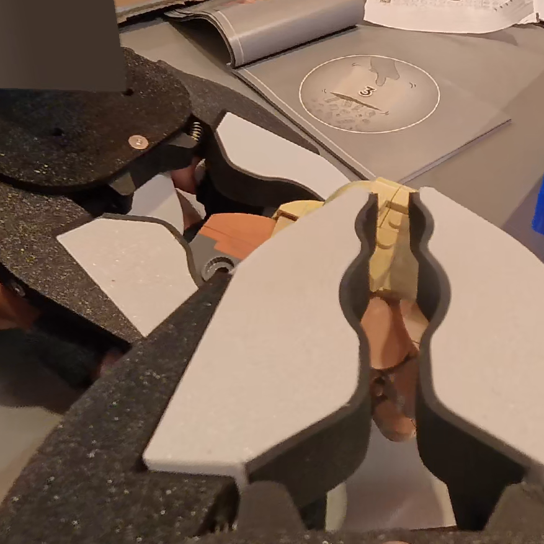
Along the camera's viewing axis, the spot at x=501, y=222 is 27.3 centimetres out.
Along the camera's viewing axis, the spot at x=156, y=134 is 18.2 centimetres out.
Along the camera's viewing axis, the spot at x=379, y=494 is 20.0 centimetres out.
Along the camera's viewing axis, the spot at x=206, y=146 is 20.5 centimetres out.
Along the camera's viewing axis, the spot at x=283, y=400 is 7.5 centimetres out.
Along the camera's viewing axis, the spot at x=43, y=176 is 16.3 centimetres out.
